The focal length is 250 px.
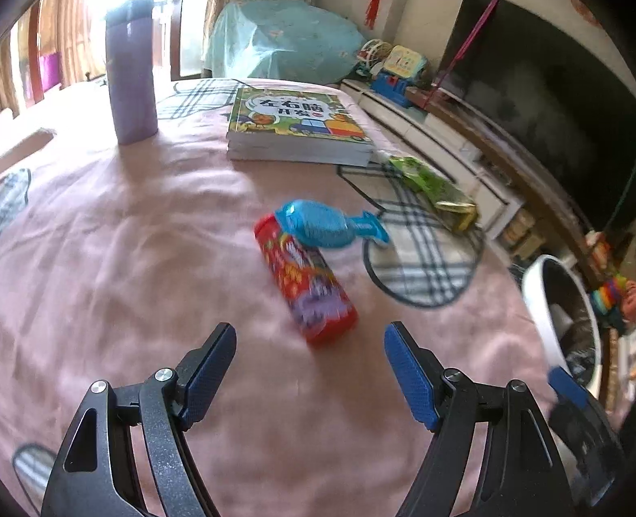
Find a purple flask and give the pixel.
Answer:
[131,71]

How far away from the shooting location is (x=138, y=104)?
0.197 meters

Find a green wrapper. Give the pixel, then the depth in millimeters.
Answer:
(435, 188), 242 millimeters

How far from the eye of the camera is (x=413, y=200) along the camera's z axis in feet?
0.825

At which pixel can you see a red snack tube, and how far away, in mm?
(307, 286), 137 mm

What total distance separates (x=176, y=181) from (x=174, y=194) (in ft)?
0.063

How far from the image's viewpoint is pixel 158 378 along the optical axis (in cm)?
6.4

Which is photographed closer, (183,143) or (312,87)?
(183,143)

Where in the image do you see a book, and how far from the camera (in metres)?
(297, 123), 0.246 metres

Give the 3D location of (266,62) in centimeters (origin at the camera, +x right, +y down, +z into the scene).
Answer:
(-26.0, -104.0, 100.8)

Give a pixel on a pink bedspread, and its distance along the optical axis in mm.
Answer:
[137, 245], 151 mm

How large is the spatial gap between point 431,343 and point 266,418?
12.2cm

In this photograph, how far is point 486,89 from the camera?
790 millimetres

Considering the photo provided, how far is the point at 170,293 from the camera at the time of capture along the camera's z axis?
5.49 inches

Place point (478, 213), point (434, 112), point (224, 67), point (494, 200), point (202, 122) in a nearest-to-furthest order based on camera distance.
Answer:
point (478, 213) < point (202, 122) < point (494, 200) < point (434, 112) < point (224, 67)

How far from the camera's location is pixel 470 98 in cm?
88.6

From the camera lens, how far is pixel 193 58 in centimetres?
141.5

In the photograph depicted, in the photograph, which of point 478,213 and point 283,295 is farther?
point 478,213

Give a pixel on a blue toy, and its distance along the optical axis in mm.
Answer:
(323, 225), 150 mm

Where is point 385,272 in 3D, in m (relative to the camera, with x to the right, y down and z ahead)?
(0.052, 0.011, 0.189)

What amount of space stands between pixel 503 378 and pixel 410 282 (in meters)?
0.123

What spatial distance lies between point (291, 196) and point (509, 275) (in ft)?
0.791

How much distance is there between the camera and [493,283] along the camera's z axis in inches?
8.05
